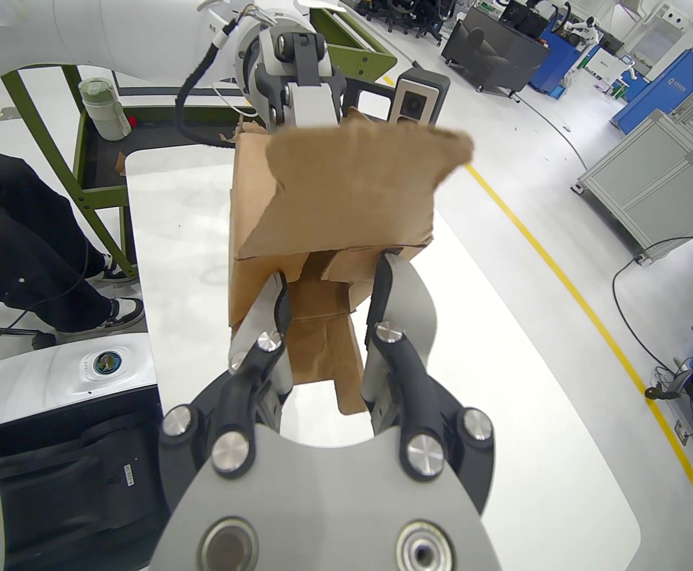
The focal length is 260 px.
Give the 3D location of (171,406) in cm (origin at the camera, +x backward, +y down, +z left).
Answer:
(-31.5, 15.7, 19.4)

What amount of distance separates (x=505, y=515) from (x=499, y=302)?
1.132 feet

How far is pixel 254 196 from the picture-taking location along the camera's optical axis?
11.5cm

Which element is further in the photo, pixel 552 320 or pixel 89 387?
pixel 552 320

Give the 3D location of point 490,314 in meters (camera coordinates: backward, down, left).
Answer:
(-0.487, 0.071, -0.307)

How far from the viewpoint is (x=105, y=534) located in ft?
1.441

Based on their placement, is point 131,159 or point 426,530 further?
point 131,159

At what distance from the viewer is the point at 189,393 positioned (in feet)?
1.069

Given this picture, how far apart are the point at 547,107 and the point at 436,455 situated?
5.664m

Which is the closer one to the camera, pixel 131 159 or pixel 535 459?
pixel 535 459

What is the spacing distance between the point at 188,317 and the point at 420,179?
1.241ft

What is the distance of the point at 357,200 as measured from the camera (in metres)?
0.085

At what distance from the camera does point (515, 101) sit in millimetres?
3409

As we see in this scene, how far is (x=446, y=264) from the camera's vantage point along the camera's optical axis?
52.6cm

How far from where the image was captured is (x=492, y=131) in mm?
2659

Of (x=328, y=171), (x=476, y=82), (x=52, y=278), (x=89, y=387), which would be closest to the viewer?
(x=328, y=171)

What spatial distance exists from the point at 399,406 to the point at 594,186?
3615mm

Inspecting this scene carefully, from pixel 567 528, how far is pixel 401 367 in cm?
54.8

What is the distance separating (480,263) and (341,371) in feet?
5.449

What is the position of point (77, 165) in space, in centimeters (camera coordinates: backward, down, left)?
(-56.1, -25.6, 57.0)

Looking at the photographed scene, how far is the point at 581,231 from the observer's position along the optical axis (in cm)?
207.4

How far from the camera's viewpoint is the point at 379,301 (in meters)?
0.102

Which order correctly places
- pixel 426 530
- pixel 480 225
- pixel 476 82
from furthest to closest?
pixel 476 82 → pixel 480 225 → pixel 426 530
